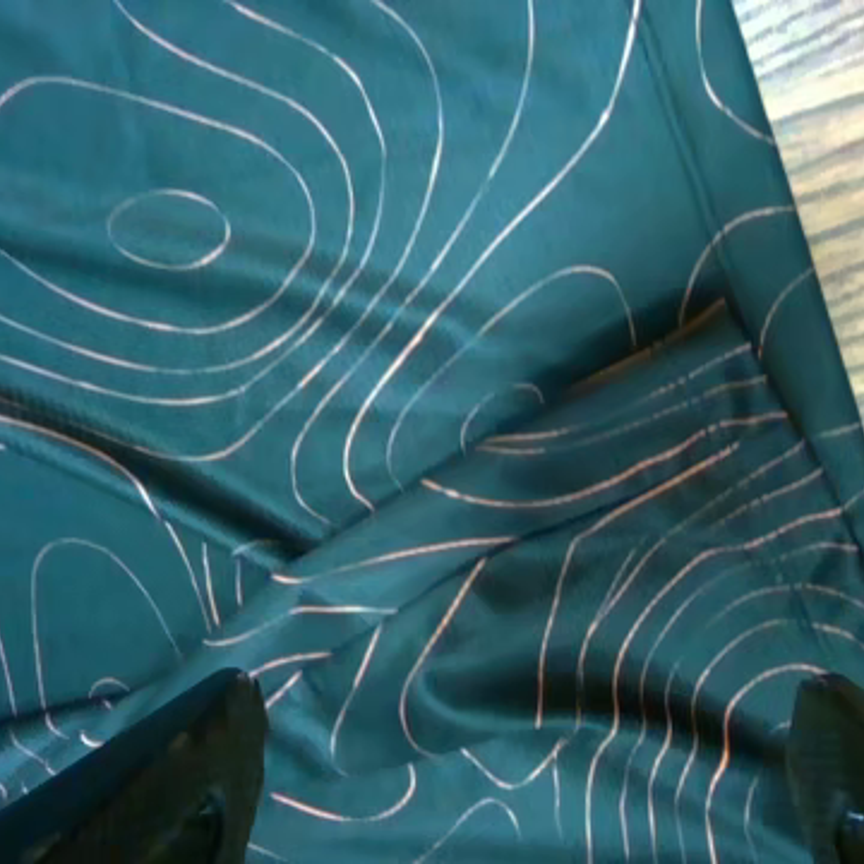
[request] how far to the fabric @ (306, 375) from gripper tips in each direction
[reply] 5.7cm left, then 0.0cm up, then 11.6cm forward
